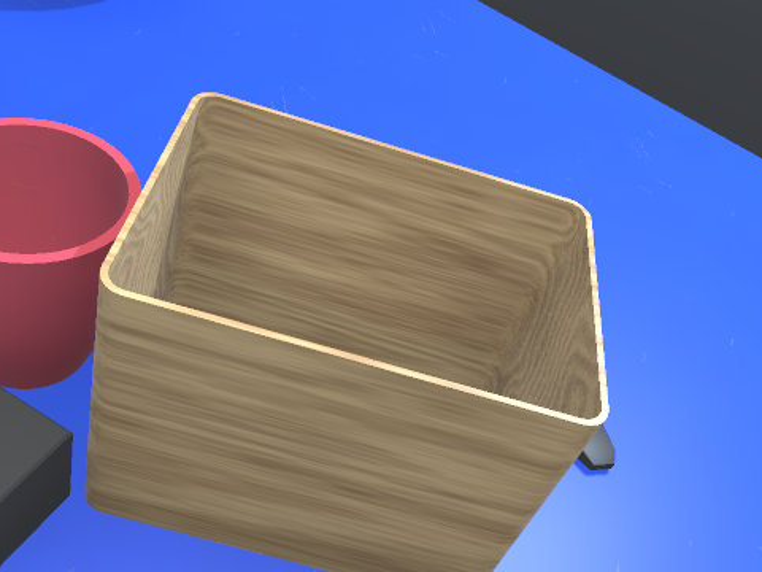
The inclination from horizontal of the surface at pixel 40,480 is 90°.
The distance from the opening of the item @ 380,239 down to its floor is 97 millimetres.
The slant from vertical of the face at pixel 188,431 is 0°.
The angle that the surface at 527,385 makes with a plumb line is 0°.
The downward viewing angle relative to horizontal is 42°.
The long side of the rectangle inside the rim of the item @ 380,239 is 128 millimetres.
